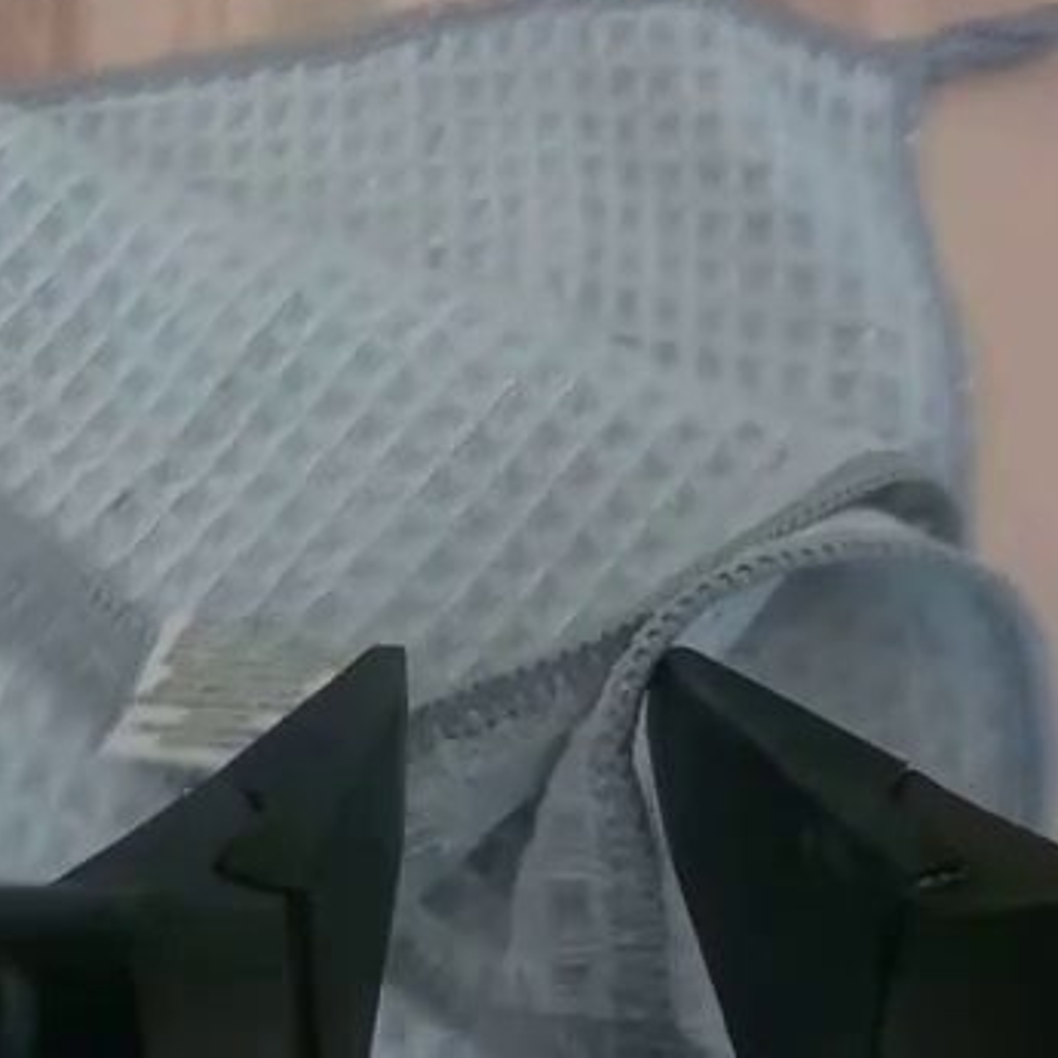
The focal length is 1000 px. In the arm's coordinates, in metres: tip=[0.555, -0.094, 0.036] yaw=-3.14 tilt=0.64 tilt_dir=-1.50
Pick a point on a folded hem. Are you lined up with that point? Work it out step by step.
Folded hem: pixel (737, 581)
Going straight down, the gripper lands at: (520, 698)
Offset right in the image: about 0.028 m
Offset up in the image: about 0.014 m
Image right, in the arm's axes = (cos(yaw), sin(yaw)) = (cos(-3.14), sin(-3.14)) = (-1.000, -0.002)
Image up, in the arm's axes = (-sin(yaw), cos(yaw)) = (0.002, -1.000)
Move = offset right * image right + offset up * image up = 0.028 * (-1.000, -0.002) + 0.014 * (0.002, -1.000) = (-0.028, -0.014) m
New position = tip + move = (0.555, -0.094) + (-0.028, -0.014) = (0.527, -0.108) m
Length of the move = sqrt((-0.028)^2 + (-0.014)^2) = 0.031 m
Lined up (within 0.02 m)? 0.031 >= 0.02, so no
